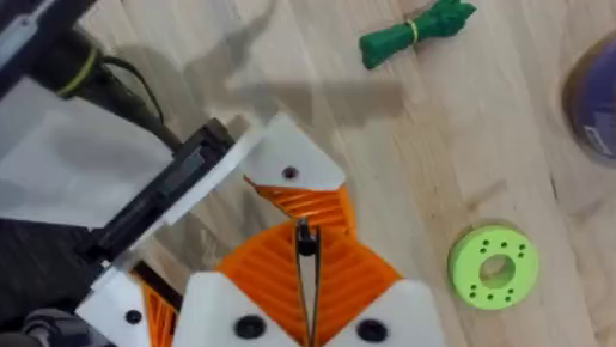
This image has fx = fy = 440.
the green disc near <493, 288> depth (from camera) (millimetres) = 447
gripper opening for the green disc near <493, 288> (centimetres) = 9.0
